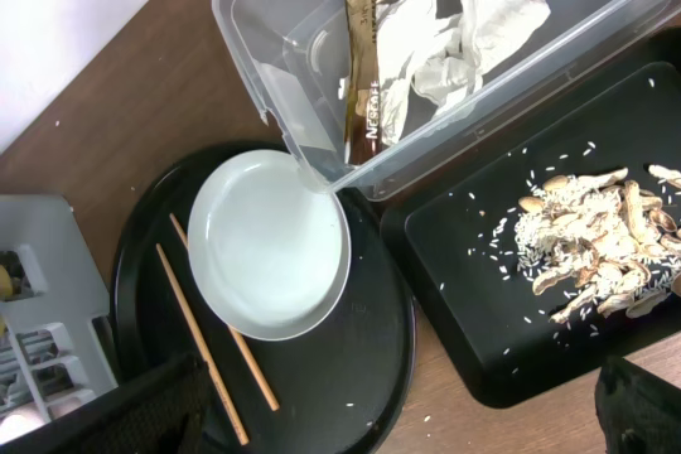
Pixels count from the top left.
Q: What's the fingertip-to-target distance if the target is the round black tray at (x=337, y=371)?
A) 33.0 centimeters
B) 16.3 centimeters
A: A
